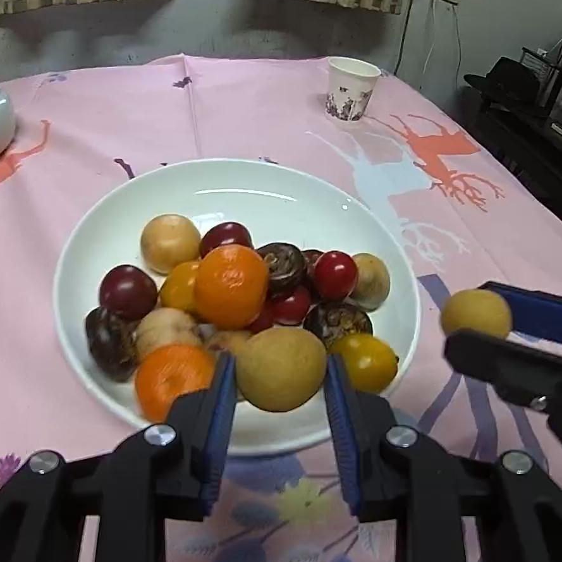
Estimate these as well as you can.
Cutting a taut straight cable from the camera to each object, which object, the small tan fruit located at <476, 311> or the paper cup, gets the shorter cable? Answer in JSON.
Answer: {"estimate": "the small tan fruit"}
If a lid made to fit the tan pear-like fruit located at <279, 368> were put over the paper cup, would it be too small? Answer in JSON.
Answer: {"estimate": "yes"}
Which side of the tan pear-like fruit located at <279, 368> needs a block so the small tan fruit located at <476, 311> can't slide sideways into it, left or right, from the camera's view? Answer in JSON.
Answer: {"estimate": "right"}
If the photo were rotated 90 degrees clockwise, which would be further right: the small tan fruit located at <476, 311> or the paper cup? Answer in JSON.
Answer: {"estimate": "the paper cup"}
In a nearest-first ordering of the small tan fruit located at <476, 311> and the paper cup by distance from the camera, would placing the paper cup first be wrong or correct? Answer in JSON.
Answer: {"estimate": "wrong"}
Which of the paper cup or the tan pear-like fruit located at <279, 368> leaves more empty space between itself and the top of the image? Answer in JSON.
Answer: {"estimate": "the tan pear-like fruit"}
